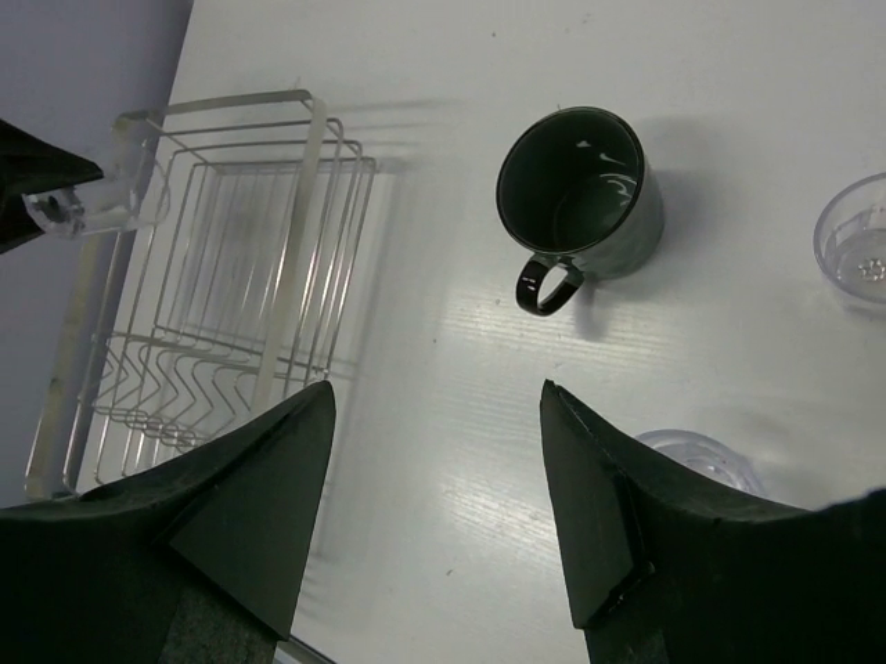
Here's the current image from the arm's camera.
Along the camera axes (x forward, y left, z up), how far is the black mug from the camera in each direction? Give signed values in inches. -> (15.8, -3.6, 4.0)
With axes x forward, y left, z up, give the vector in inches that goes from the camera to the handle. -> (13.0, -1.8, 1.2)
